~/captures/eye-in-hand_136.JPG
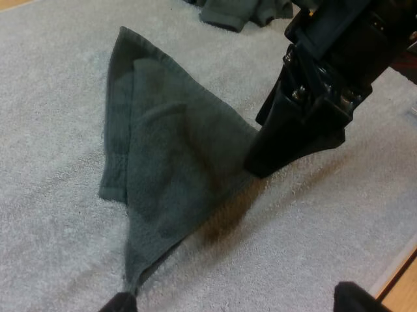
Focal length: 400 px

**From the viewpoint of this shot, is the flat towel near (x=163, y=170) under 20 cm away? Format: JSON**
{"value": false}

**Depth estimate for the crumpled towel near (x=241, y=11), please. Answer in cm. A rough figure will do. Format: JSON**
{"value_cm": 65}

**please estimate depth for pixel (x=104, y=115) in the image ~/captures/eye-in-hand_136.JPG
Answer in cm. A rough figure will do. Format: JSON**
{"value_cm": 50}

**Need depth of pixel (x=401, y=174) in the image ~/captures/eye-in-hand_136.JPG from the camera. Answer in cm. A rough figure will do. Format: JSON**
{"value_cm": 52}

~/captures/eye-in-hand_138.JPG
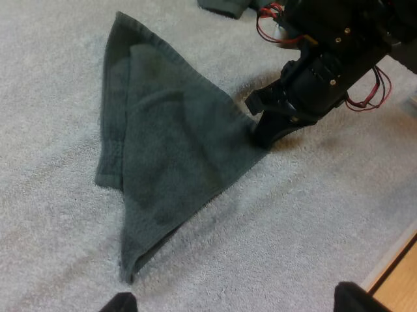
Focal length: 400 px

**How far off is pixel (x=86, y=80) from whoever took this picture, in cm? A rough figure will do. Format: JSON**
{"value_cm": 51}

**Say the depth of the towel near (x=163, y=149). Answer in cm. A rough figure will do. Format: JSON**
{"value_cm": 46}

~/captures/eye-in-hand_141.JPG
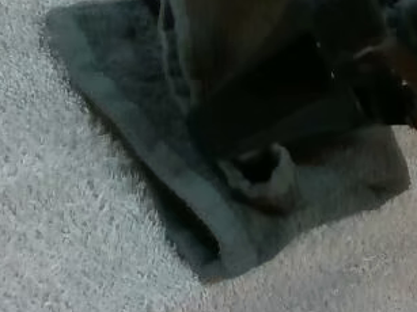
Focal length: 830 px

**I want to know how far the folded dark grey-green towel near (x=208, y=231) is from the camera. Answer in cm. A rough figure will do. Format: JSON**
{"value_cm": 36}

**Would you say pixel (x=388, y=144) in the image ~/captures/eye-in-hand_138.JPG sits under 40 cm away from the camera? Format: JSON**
{"value": false}

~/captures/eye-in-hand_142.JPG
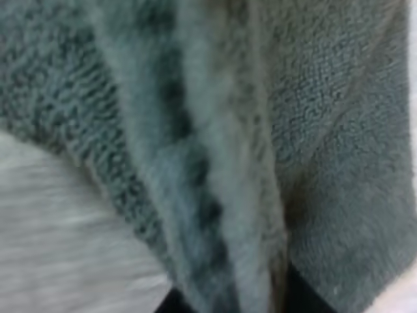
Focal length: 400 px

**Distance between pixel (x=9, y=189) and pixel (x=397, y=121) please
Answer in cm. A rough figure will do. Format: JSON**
{"value_cm": 12}

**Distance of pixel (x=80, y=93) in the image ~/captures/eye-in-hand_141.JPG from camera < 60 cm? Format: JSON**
{"value": true}

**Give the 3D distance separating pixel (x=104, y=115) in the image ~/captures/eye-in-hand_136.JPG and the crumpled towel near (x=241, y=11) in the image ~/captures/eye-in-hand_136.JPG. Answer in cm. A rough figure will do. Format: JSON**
{"value_cm": 30}

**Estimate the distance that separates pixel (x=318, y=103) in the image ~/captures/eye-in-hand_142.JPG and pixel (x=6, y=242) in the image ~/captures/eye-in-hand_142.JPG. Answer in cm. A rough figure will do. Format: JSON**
{"value_cm": 9}

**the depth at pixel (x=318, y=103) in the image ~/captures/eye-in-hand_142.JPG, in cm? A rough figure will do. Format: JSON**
{"value_cm": 12}

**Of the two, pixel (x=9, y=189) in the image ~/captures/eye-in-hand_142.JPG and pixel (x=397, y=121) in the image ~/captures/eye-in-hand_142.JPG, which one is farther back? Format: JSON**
{"value": "pixel (x=397, y=121) in the image ~/captures/eye-in-hand_142.JPG"}

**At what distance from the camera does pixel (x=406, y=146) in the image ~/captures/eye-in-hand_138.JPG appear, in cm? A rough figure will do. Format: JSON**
{"value_cm": 54}

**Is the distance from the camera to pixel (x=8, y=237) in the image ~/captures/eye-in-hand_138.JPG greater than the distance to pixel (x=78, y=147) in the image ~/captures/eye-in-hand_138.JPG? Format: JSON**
{"value": false}

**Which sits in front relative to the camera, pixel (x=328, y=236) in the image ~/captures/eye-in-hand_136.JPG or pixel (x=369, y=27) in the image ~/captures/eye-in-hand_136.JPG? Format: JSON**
{"value": "pixel (x=369, y=27) in the image ~/captures/eye-in-hand_136.JPG"}

